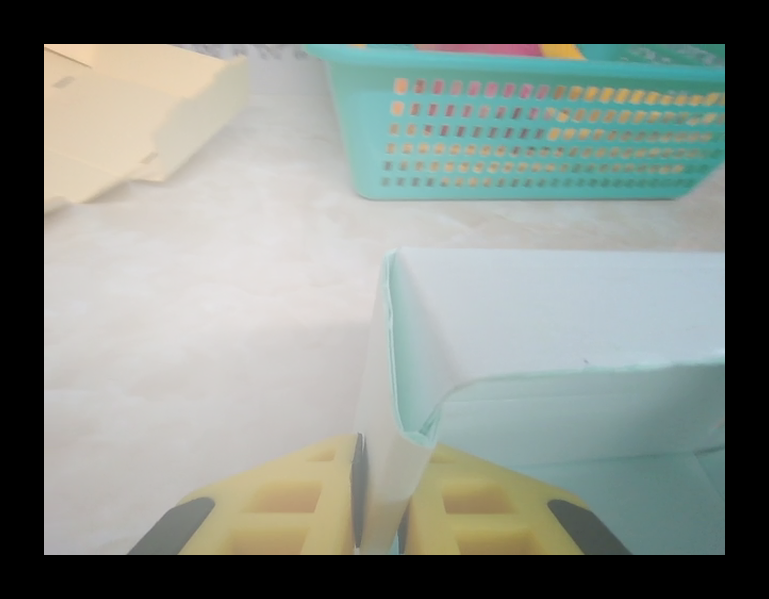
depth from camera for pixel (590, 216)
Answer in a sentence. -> That's 31.6 cm.
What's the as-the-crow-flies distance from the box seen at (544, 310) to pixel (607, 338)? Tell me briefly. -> Roughly 1.1 cm.
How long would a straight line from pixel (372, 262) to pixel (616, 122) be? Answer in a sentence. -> My estimate is 18.3 cm.
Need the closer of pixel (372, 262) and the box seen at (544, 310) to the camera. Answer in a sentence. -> The box seen at (544, 310) is nearer the lens.
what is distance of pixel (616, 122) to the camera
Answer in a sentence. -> Pixel (616, 122) sits about 26.7 cm away.
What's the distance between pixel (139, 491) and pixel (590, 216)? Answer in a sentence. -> They're about 32.7 cm apart.
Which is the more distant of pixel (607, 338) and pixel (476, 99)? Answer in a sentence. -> Pixel (476, 99) is deeper.
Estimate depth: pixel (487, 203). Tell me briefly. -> 31.7 cm or so.
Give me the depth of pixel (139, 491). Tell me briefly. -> About 14.9 cm.
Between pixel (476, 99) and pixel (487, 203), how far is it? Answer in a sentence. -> They're about 9.0 cm apart.
